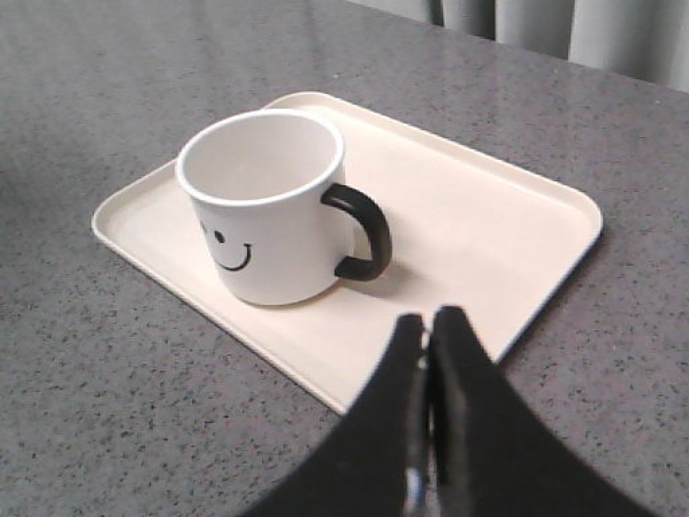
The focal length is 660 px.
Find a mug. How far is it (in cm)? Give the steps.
Position in the image: (261, 173)
Edge pixels: (244, 113), (322, 292)
Size in the image = sqrt((322 - 244)^2 + (292 - 113)^2) = 195 px
Physical size: about 12.0 cm
Depth = focal length * physical size / size in the image = 660 * 12.0 / 195 = 40.6 cm
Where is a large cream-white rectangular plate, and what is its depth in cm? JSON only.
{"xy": [488, 234], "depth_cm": 44.2}
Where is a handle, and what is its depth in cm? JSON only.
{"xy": [344, 198], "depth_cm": 36.1}
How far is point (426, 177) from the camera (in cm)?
49.4
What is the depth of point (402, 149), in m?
0.526
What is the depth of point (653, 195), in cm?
47.1
